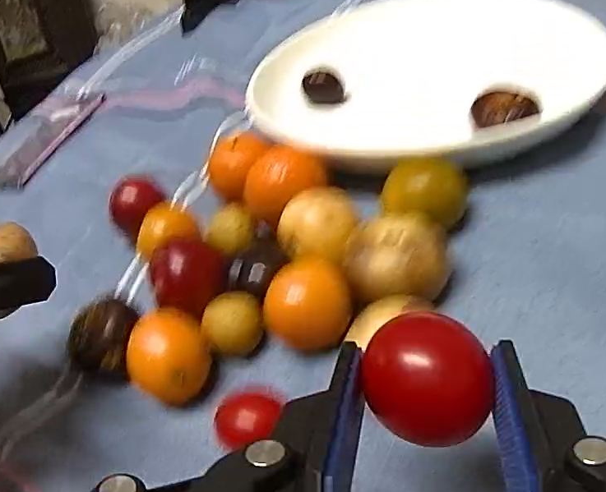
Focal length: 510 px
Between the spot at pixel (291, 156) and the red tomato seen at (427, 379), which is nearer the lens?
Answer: the red tomato seen at (427, 379)
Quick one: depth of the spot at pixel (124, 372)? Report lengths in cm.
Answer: around 23.1 cm
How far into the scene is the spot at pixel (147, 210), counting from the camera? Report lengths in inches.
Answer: around 11.4 in
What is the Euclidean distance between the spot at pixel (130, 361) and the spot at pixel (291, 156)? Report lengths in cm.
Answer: around 12.6 cm
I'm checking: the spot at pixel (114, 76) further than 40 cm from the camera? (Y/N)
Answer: Y
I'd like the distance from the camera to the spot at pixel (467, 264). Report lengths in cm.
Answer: around 21.4 cm
